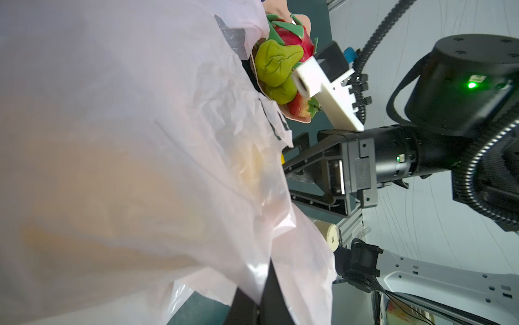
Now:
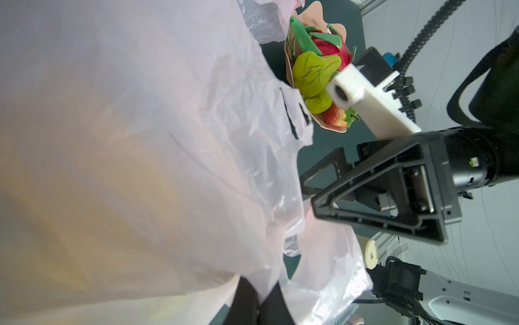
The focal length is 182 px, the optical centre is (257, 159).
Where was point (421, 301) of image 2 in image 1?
[378, 278]
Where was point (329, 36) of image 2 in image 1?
[292, 26]
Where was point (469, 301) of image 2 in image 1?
[417, 274]
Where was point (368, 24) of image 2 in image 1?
[334, 19]
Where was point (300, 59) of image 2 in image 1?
[262, 47]
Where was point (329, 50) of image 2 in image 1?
[291, 40]
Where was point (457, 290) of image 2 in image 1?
[408, 266]
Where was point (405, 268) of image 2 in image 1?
[366, 249]
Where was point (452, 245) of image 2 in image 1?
[406, 226]
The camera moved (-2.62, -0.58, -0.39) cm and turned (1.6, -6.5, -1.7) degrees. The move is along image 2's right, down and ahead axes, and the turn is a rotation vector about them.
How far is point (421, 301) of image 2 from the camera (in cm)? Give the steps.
Match in image 1: (378, 278)
Lens distortion: small, but non-square pixels can throw off triangulation
Depth by eye ≈ 34.5 cm
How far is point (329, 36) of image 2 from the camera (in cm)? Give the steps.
Match in image 1: (292, 26)
Lens distortion: small, but non-square pixels can throw off triangulation
Depth by eye ≈ 34.4 cm
